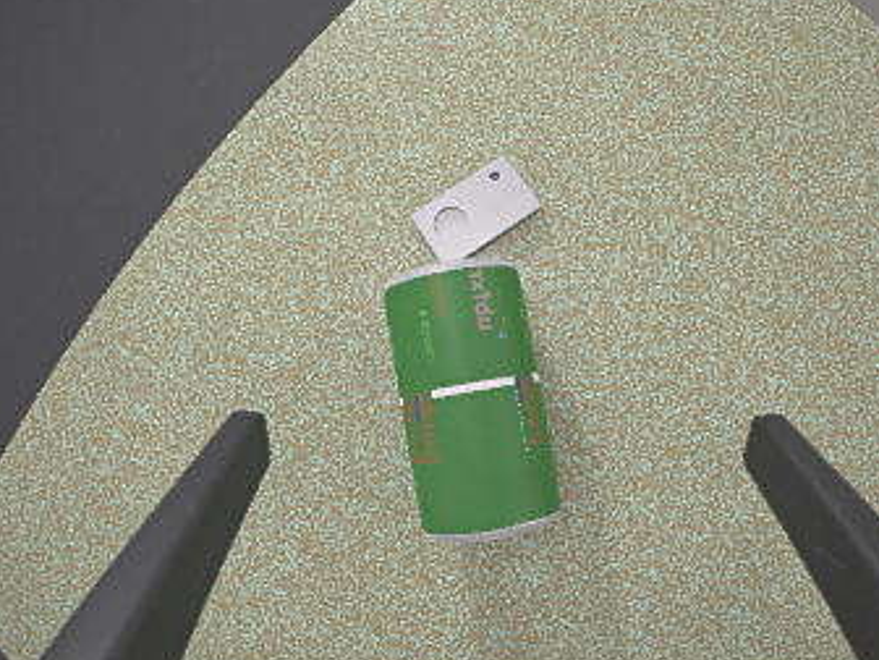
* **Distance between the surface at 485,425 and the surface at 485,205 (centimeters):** 12.7
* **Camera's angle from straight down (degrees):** 11
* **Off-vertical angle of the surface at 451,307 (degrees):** 87
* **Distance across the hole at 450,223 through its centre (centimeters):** 1.8
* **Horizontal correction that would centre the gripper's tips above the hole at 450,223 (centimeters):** 10.9
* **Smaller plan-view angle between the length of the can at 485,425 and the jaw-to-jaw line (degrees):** 79
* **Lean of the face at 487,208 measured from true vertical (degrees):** 90
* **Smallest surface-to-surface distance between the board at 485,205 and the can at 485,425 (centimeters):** 0.9
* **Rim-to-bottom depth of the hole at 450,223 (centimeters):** 0.4
